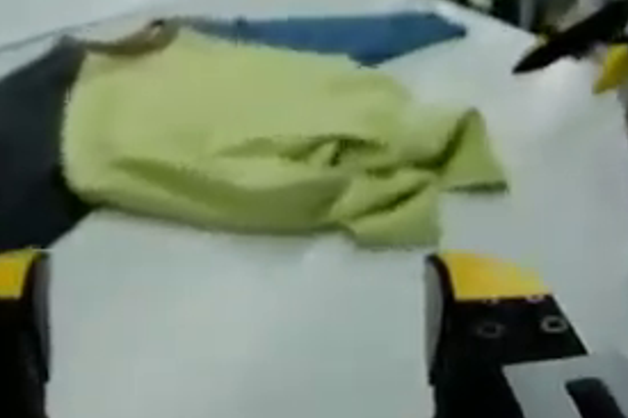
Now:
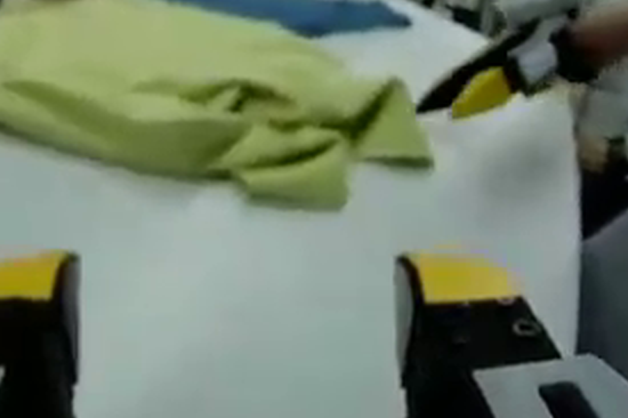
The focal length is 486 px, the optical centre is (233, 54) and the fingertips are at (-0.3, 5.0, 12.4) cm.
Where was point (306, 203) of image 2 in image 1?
[407, 242]
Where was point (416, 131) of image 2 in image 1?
[493, 158]
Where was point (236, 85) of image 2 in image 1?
[333, 139]
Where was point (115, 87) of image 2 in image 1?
[204, 148]
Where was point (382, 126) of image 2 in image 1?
[462, 157]
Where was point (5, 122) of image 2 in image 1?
[119, 201]
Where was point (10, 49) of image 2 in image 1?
[100, 119]
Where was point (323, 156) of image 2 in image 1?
[417, 196]
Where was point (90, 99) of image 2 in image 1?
[192, 168]
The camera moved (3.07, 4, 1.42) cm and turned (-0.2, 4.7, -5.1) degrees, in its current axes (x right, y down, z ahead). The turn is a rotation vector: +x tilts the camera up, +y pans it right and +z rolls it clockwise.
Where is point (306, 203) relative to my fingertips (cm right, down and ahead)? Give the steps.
In image 1: (407, 242)
Lens distortion: too large to triangulate
Depth ≈ 27.0 cm
Right of the camera ≈ 4.2 cm
Down from the camera ≈ 8.6 cm
From the fingertips = (right, down, depth) - fingertips = (4.2, 8.6, 27.0) - (-0.3, 5.0, 12.4) = (4.5, 3.6, 14.6) cm
Between the fingers? no
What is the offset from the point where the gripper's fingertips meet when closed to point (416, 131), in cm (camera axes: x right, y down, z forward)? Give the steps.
In image 1: (493, 158)
Lens distortion: too large to triangulate
Depth ≈ 34.2 cm
Right of the camera ≈ 13.7 cm
Down from the camera ≈ 5.8 cm
From the fingertips = (right, down, depth) - fingertips = (13.7, 5.8, 34.2) - (-0.3, 5.0, 12.4) = (14.0, 0.8, 21.8) cm
Between the fingers? no
